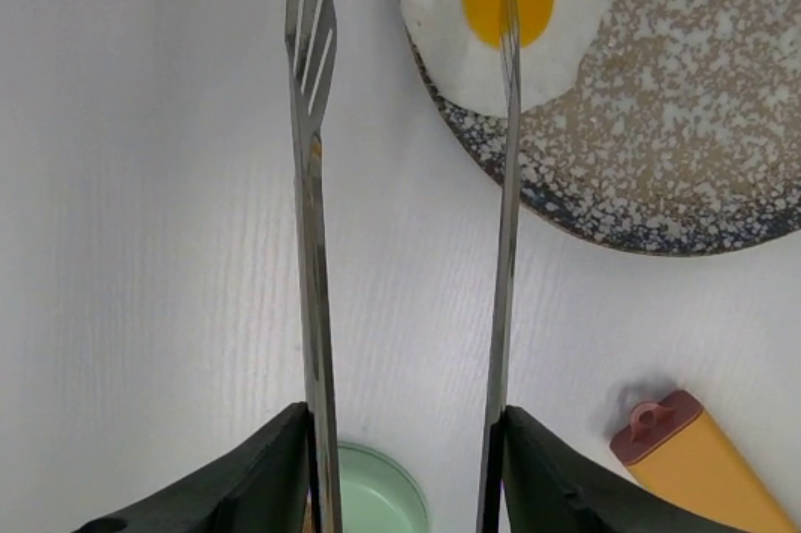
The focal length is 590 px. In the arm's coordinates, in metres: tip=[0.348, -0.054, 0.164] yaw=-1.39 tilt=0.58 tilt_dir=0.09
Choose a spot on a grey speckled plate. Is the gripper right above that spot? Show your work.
Grey speckled plate: at (725, 117)
Spot straight below the gripper: (396, 300)
Gap right in the image ≈ 0.152 m
Gap up in the image ≈ 0.089 m
Image right, in the arm's axes = (cos(yaw), sin(yaw)) = (cos(-1.39), sin(-1.39)) = (0.180, -0.984)
Image up, in the arm's axes = (-sin(yaw), cos(yaw)) = (0.984, 0.180)
Move = gap right * image right + gap up * image up = 0.152 * (0.180, -0.984) + 0.089 * (0.984, 0.180) = (0.115, -0.134) m
Goal = tip + move = (0.348, -0.054) + (0.115, -0.134) = (0.463, -0.188) m
Distance to move = sqrt(0.115^2 + (-0.134)^2) = 0.177 m
Lined up (within 0.02 m)? 0.177 >= 0.02, so no
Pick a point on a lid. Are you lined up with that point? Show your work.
Lid: at (656, 422)
Spot straight below the gripper: (396, 300)
Gap right in the image ≈ 0.138 m
Gap up in the image ≈ -0.063 m
Image right, in the arm's axes = (cos(yaw), sin(yaw)) = (cos(-1.39), sin(-1.39)) = (0.180, -0.984)
Image up, in the arm's axes = (-sin(yaw), cos(yaw)) = (0.984, 0.180)
Move = gap right * image right + gap up * image up = 0.138 * (0.180, -0.984) + (-0.063) * (0.984, 0.180) = (-0.037, -0.147) m
Goal = tip + move = (0.348, -0.054) + (-0.037, -0.147) = (0.311, -0.201) m
Distance to move = sqrt((-0.037)^2 + (-0.147)^2) = 0.152 m
Lined up (within 0.02 m)? 0.152 >= 0.02, so no
